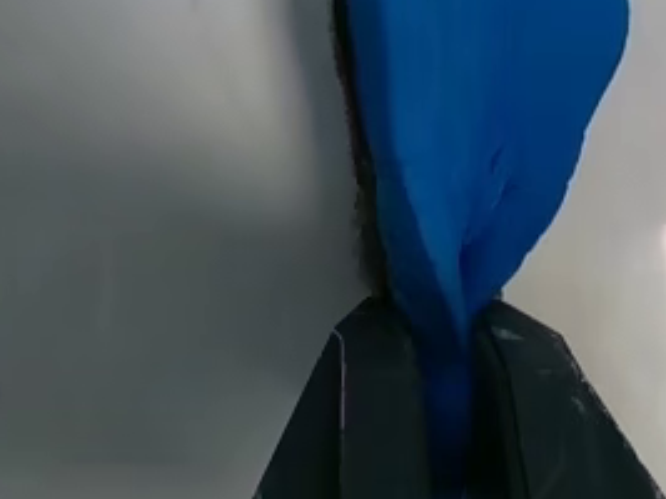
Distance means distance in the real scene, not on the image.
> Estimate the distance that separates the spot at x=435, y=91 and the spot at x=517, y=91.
The distance of the spot at x=435, y=91 from the spot at x=517, y=91 is about 1.2 cm.
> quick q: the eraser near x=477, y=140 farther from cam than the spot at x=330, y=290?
nope
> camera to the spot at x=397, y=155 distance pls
The estimated depth of the spot at x=397, y=155 from the camera is 11.3 cm.
